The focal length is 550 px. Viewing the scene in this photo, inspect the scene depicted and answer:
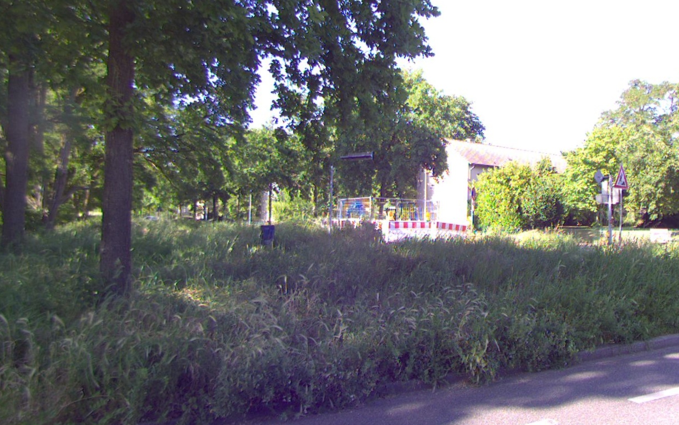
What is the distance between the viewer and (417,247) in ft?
30.0

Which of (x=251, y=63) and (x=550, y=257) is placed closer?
(x=251, y=63)

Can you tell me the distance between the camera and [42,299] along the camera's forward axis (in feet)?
19.2

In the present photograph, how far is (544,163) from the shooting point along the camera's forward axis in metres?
57.2

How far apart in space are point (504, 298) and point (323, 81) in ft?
11.5

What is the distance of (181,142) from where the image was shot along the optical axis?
106 feet

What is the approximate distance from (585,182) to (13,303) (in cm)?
3864

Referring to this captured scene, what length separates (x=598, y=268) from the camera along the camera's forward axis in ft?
25.3

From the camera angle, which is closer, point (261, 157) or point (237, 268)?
point (237, 268)

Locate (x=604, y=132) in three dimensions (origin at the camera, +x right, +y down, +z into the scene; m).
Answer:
(23.19, -6.74, 45.39)

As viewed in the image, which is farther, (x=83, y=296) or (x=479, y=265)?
(x=479, y=265)

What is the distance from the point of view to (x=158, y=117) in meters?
32.5

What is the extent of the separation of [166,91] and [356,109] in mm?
2745

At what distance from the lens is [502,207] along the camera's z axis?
45.3m

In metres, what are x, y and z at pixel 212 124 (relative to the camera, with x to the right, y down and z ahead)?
(-7.69, -5.21, 34.65)

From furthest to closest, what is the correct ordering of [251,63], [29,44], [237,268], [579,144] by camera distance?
[579,144], [29,44], [237,268], [251,63]

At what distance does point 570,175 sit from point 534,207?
4.43m

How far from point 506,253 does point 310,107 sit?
14.4 feet

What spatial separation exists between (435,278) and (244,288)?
253 centimetres

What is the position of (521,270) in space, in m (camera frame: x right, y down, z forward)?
(2.70, 0.83, 7.84)

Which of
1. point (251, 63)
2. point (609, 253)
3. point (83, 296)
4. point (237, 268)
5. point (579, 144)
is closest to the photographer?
point (83, 296)

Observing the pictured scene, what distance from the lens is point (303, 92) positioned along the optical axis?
26.1 ft

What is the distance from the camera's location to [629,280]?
717 centimetres
